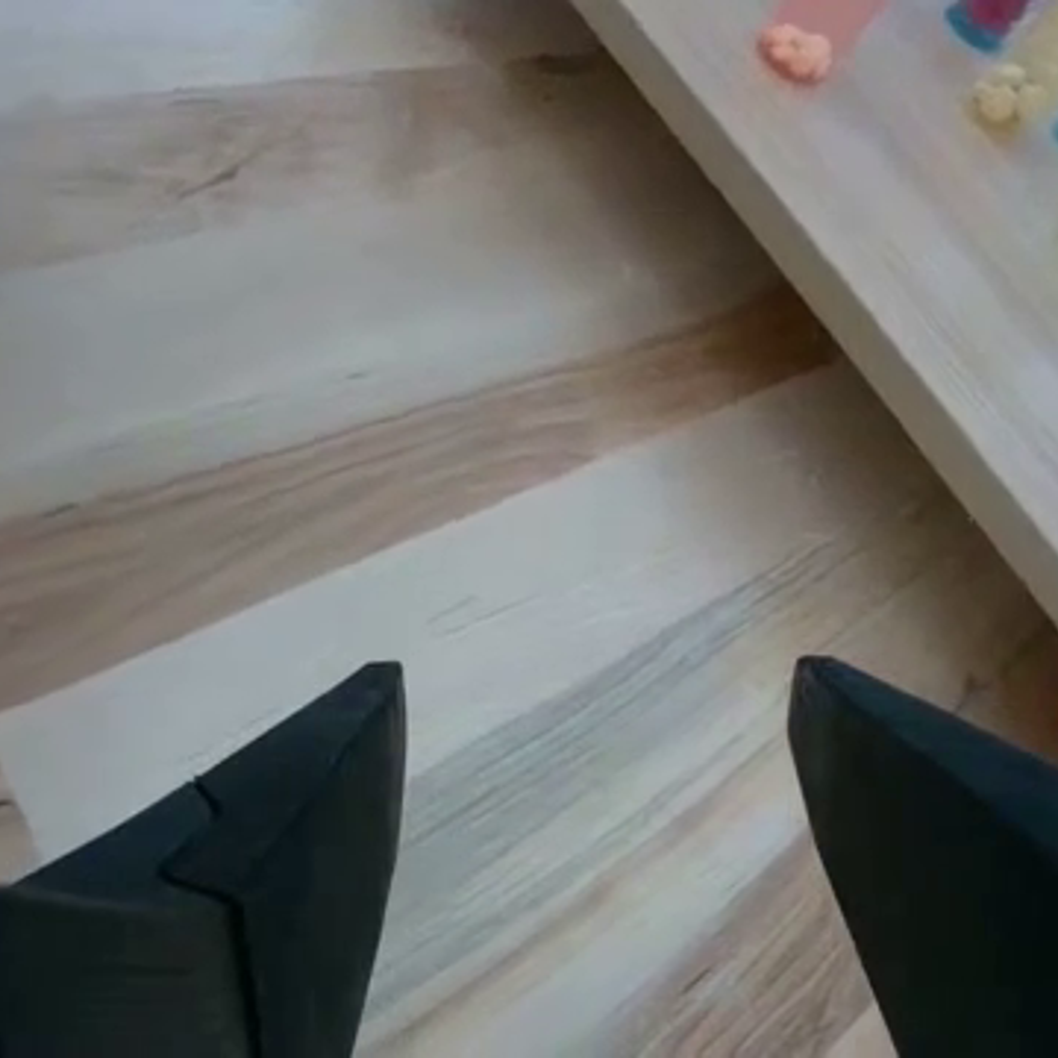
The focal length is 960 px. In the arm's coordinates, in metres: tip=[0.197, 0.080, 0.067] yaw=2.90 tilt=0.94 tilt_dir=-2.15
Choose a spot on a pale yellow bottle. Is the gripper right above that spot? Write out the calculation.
Pale yellow bottle: at (1053, 48)
Spot straight below the gripper: (389, 842)
Error right in the picture: about 0.169 m
Error up in the picture: about 0.229 m
Picture right, in the arm's axes = (cos(yaw), sin(yaw)) = (cos(2.90), sin(2.90)) = (-0.971, 0.239)
Picture up, in the arm's axes = (-sin(yaw), cos(yaw)) = (-0.239, -0.971)
Move = error right * picture right + error up * picture up = 0.169 * (-0.971, 0.239) + 0.229 * (-0.239, -0.971) = (-0.219, -0.182) m
Target = tip + move = (0.197, 0.080) + (-0.219, -0.182) = (-0.022, -0.102) m
Length of the move = sqrt((-0.219)^2 + (-0.182)^2) = 0.285 m
Lined up (within 0.02 m)? 0.285 >= 0.02, so no
